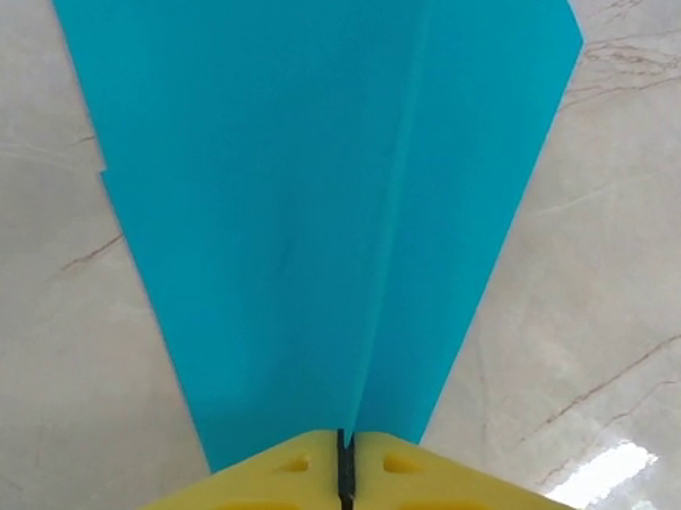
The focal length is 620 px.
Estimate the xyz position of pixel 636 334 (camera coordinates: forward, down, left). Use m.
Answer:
(0.113, 0.014, -0.054)

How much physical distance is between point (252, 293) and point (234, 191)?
0.058 ft

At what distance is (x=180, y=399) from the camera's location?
0.324 ft

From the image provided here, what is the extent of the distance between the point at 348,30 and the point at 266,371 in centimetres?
6.4

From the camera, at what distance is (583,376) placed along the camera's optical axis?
110mm

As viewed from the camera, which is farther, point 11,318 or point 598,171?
point 598,171

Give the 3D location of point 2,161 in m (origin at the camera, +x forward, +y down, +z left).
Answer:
(0.101, -0.015, 0.056)

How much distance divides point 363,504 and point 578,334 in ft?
0.197

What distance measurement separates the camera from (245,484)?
74 millimetres

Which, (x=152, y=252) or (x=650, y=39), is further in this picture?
(x=650, y=39)

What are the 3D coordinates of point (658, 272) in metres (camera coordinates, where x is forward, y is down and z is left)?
(0.116, 0.003, -0.060)

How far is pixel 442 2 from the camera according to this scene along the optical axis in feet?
0.387

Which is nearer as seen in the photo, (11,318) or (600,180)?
(11,318)

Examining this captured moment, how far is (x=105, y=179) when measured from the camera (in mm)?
103

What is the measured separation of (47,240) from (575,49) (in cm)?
10.5

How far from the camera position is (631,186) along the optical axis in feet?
0.387

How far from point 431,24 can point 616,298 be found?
62mm

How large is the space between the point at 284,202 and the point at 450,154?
0.032 m

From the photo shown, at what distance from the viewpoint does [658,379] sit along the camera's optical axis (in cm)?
11.2

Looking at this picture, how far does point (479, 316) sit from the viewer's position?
109 millimetres

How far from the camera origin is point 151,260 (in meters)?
0.102
